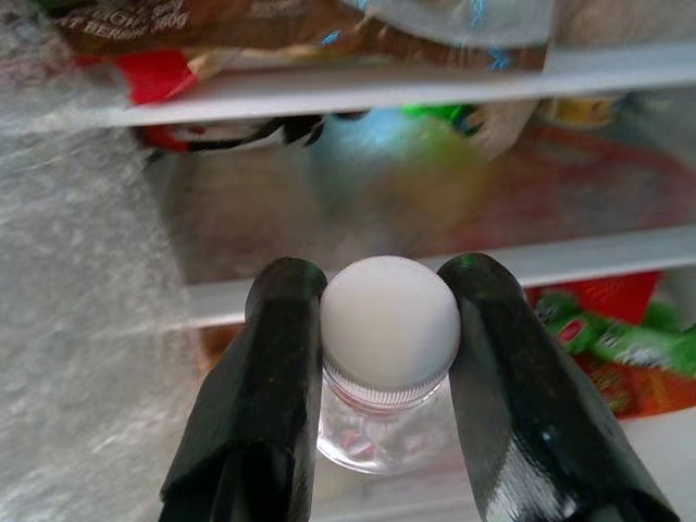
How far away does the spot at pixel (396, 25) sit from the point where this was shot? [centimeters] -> 18.1 cm
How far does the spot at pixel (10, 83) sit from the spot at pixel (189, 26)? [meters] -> 0.069 m
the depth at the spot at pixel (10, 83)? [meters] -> 0.158 m
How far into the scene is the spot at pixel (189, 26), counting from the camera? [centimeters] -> 18.0 cm
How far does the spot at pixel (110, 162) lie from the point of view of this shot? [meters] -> 0.182 m
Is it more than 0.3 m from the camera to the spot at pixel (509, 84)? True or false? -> false
